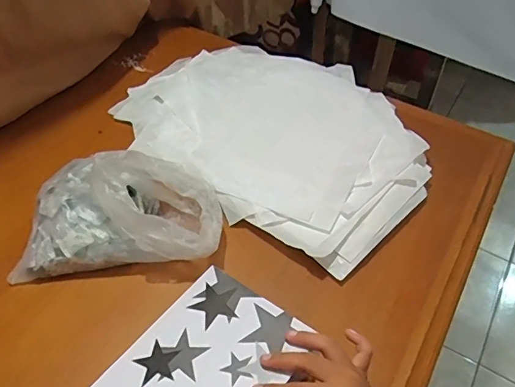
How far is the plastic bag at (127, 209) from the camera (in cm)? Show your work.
Endpoints: (7, 276), (218, 247)
Physical span ≈ 29.1 cm
Span in pixels = sqrt((218 - 7)^2 + (276 - 247)^2) = 213 px
Focal length ≈ 460 px
Depth = focal length * physical span / span in pixels = 460 * 29.1 / 213 = 62.8 cm
